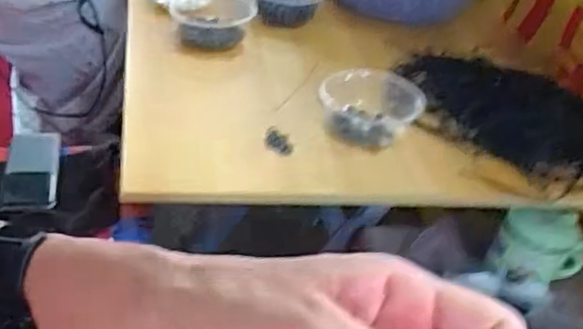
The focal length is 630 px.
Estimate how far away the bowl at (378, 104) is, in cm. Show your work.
Edge pixels: (320, 107), (425, 107)
Real size: about 12.0 cm
Size in pixels = 425 - 320 = 105 px
Depth = focal length * real size / size in pixels = 630 * 12.0 / 105 = 72.0 cm
